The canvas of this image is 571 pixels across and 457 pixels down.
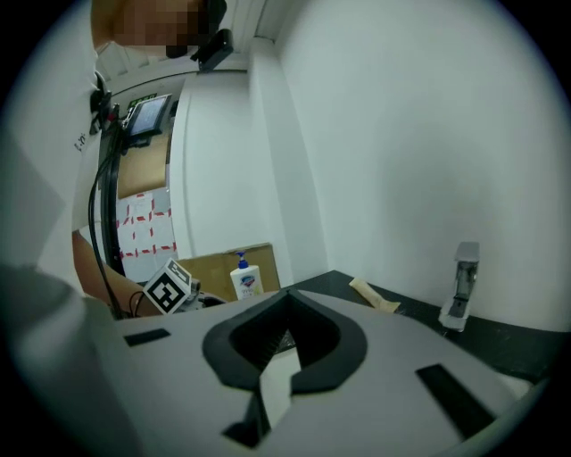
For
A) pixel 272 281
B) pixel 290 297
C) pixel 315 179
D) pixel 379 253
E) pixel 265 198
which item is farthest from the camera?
pixel 272 281

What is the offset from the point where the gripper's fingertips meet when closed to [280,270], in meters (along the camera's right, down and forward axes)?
(-0.029, 0.206, 0.672)

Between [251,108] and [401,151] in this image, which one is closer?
[401,151]

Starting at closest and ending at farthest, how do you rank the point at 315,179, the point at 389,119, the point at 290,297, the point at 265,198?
1. the point at 290,297
2. the point at 389,119
3. the point at 315,179
4. the point at 265,198

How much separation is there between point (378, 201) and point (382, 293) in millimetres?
290

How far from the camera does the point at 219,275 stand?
749mm

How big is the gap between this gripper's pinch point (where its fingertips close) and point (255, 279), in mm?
345

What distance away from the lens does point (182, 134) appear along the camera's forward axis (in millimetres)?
762

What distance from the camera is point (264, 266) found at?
2.932ft

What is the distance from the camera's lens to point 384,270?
0.368 meters

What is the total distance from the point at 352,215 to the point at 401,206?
0.188 meters

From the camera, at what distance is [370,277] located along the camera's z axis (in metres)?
0.423

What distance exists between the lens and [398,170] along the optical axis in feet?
0.927

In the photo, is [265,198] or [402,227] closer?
[402,227]

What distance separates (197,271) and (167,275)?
26.36 inches

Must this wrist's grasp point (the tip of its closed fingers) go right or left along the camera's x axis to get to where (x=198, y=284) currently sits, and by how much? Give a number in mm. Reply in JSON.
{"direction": "left", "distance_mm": 177}

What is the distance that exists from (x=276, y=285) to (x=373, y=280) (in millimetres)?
651

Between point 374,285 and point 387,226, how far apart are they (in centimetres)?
21.9

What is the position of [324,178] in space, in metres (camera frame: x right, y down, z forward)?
(0.172, -0.218, 0.585)

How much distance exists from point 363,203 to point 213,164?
3.181 feet

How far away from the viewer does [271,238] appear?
2.764ft

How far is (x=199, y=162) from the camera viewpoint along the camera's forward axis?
81.8cm

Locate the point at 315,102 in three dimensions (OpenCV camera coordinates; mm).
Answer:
(138, -596, 502)

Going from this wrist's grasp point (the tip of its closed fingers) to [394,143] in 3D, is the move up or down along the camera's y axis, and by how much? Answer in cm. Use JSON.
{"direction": "up", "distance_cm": 27.7}

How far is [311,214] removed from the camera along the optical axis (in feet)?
2.134

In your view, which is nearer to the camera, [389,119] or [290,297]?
[290,297]

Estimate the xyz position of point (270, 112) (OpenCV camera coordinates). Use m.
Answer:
(-0.089, -0.639, 0.623)
